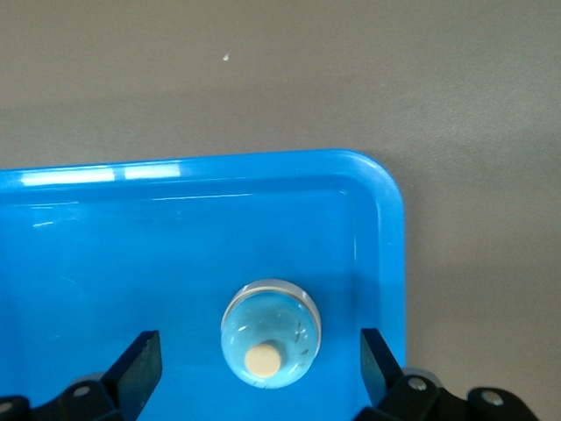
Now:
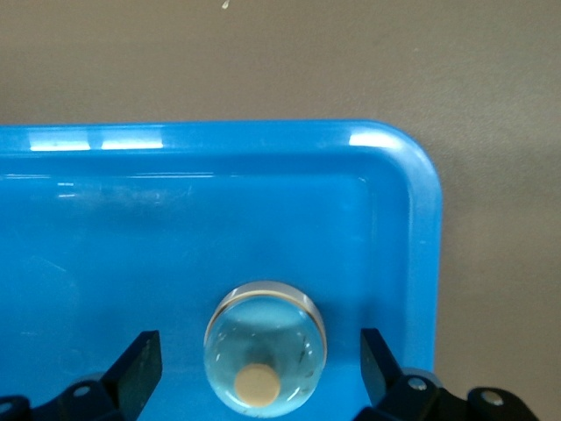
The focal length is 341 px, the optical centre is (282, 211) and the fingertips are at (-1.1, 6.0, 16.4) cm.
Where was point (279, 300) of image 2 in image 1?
[279, 294]
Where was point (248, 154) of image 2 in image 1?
[247, 180]
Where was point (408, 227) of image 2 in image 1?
[377, 231]
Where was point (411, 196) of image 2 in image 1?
[378, 207]
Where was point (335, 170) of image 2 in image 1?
[321, 186]
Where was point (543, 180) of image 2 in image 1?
[495, 186]
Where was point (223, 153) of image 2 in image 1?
[226, 181]
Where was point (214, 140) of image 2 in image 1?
[218, 170]
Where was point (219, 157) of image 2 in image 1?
[224, 182]
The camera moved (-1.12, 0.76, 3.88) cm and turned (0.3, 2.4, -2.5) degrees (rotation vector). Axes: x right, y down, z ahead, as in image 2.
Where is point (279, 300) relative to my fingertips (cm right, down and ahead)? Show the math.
In image 1: (279, 294)
Lens distortion: small
With the camera's turn undone = (279, 294) rotated by (-0.3, -2.4, 2.5) degrees = (261, 295)
Parallax in x = 261 - 279 = -18 px
Pixels from centre = 261 - 282 = -21 px
Depth = (focal length · move right - pixels from centre · move ahead) / parallax = (341 · (-1.12) - (-21) · 3.88) / (-18) = (-381.92 - (-81.48)) / (-18) = -300.44 / (-18) = 16.7 cm
Right of the camera = (x - centre x) · depth / focal length = (279 - 282) · 16.7 / 341 = -0.1 cm
Down from the camera = (y - centre y) · depth / focal length = (300 - 211) · 16.7 / 341 = 4.4 cm
From the fingertips = (right, down, depth) - fingertips = (-0.1, 4.4, 16.7) - (-1.1, 6.0, 16.4) = (1.0, -1.6, 0.3) cm
Between the fingers? maybe
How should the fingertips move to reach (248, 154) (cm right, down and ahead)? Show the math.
In image 1: (247, 180)
Lens distortion: small
With the camera's turn undone = (247, 180) rotated by (-0.3, -2.4, 2.5) degrees = (234, 180)
Parallax in y = 180 - 154 = 26 px
Pixels from centre = 180 - 211 = -31 px
Depth = (focal length · move down - pixels from centre · move ahead) / parallax = (341 · 0.76 - (-31) · 3.88) / 26 = (259.16 - (-120.28)) / 26 = 379.44 / 26 = 14.6 cm
Right of the camera = (x - centre x) · depth / focal length = (248 - 282) · 14.6 / 341 = -1.5 cm
Down from the camera = (y - centre y) · depth / focal length = (154 - 211) · 14.6 / 341 = -2.4 cm
From the fingertips = (right, down, depth) - fingertips = (-1.5, -2.4, 14.6) - (-1.1, 6.0, 16.4) = (-0.4, -8.4, -1.8) cm
Between the fingers? no
